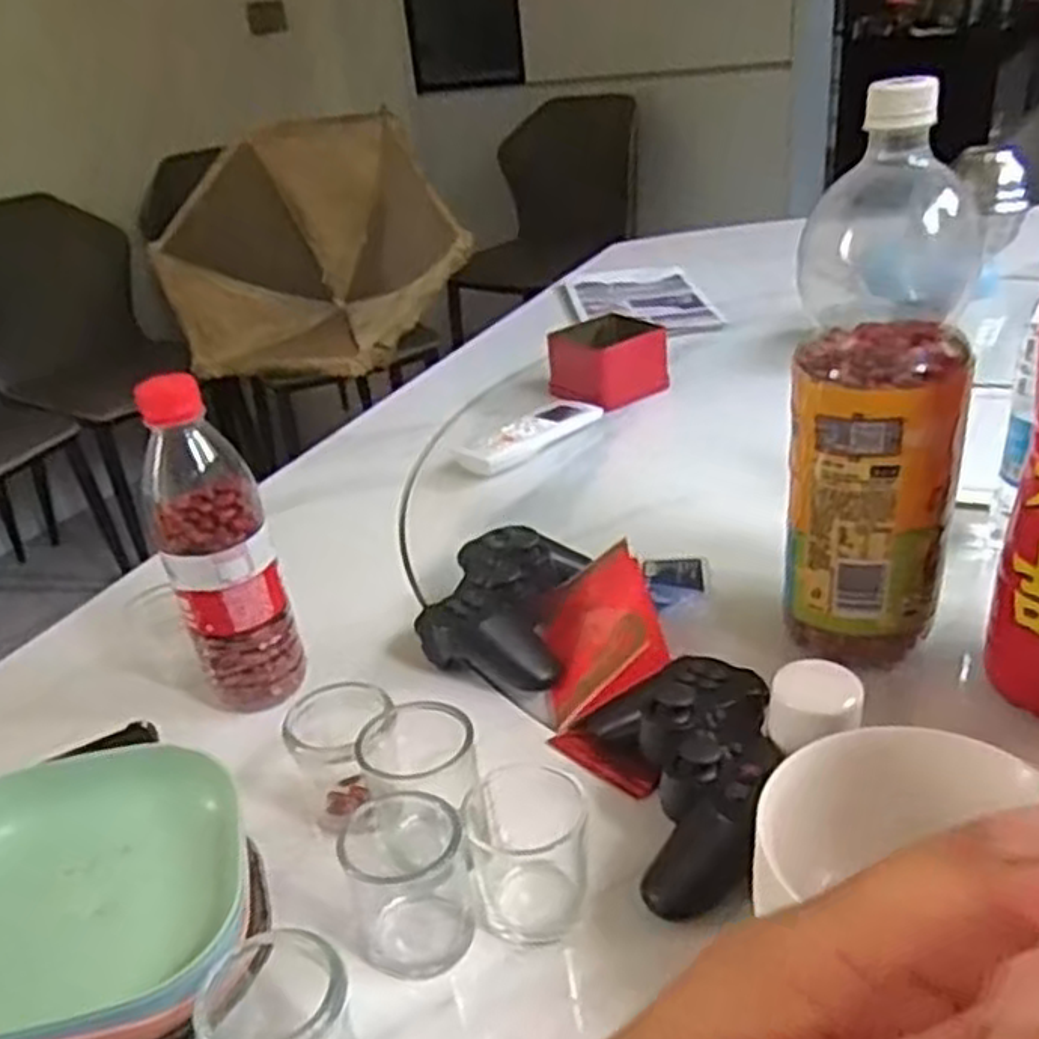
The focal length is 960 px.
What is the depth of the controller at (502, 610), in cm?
62.3
